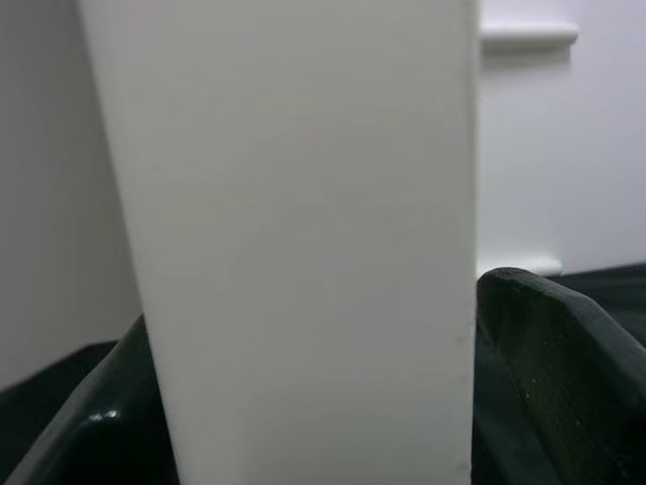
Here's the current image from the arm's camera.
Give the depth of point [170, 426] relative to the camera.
Roughly 0.061 metres from the viewpoint.
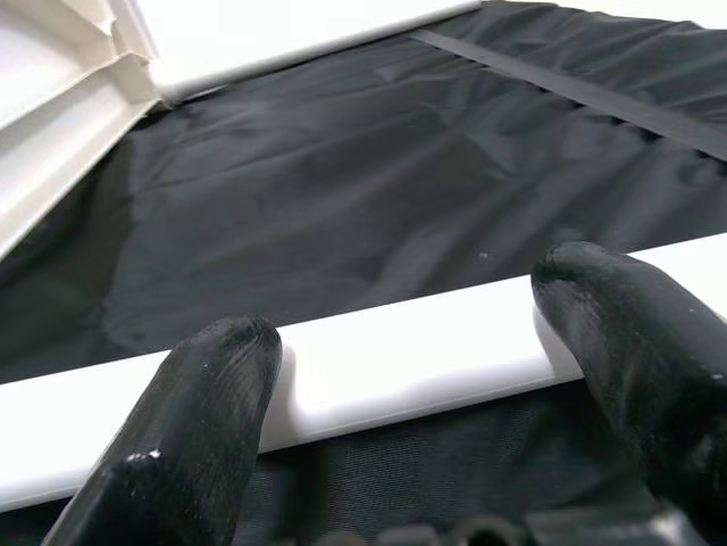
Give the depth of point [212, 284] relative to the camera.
Roughly 0.205 metres from the viewpoint.
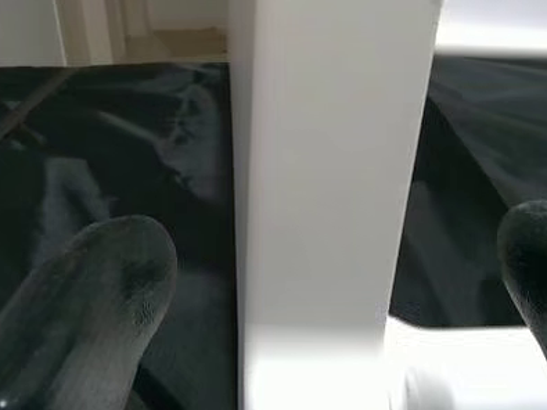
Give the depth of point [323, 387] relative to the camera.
Roughly 0.156 metres from the viewpoint.
